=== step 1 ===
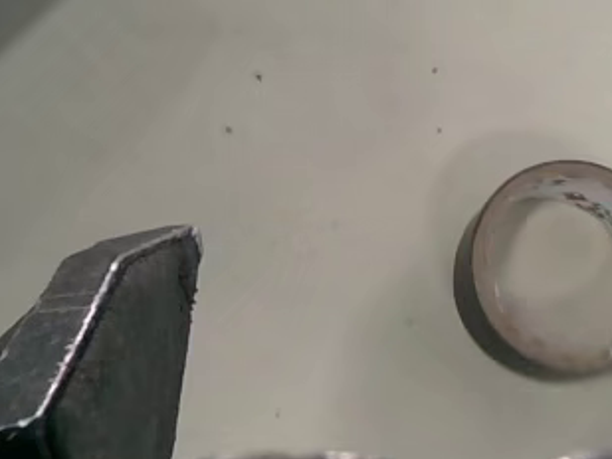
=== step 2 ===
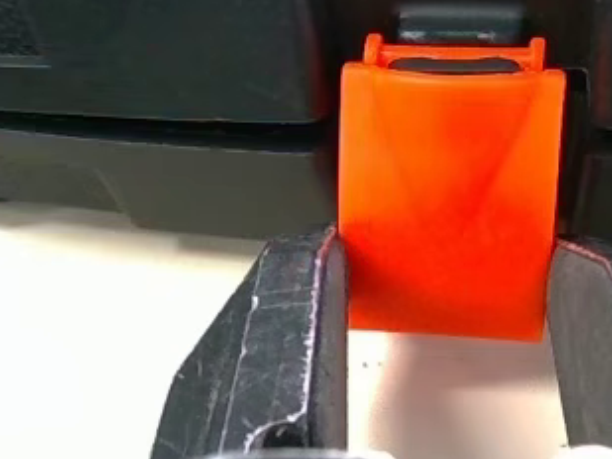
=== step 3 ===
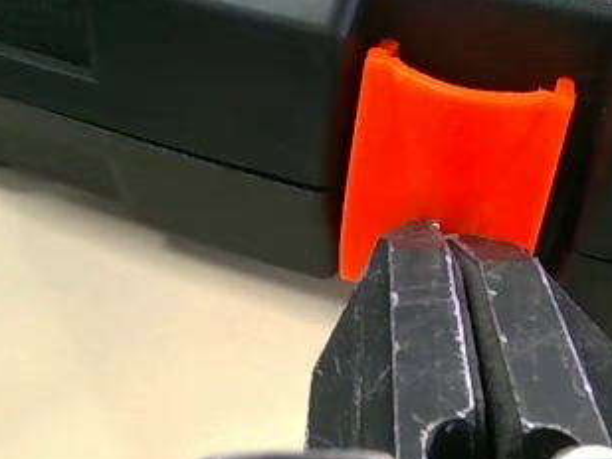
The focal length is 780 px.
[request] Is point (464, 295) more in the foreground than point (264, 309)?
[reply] yes
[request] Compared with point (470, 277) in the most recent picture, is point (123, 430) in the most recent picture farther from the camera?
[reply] yes
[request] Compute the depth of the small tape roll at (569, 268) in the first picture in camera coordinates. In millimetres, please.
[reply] Around 199 millimetres.
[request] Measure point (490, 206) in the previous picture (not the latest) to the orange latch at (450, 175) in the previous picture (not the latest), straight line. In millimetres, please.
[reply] Just about 6 millimetres.
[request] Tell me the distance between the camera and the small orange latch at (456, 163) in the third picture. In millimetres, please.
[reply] The depth is 101 millimetres.
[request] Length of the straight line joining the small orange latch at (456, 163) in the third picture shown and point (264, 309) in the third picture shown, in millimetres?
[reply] They're about 46 millimetres apart.
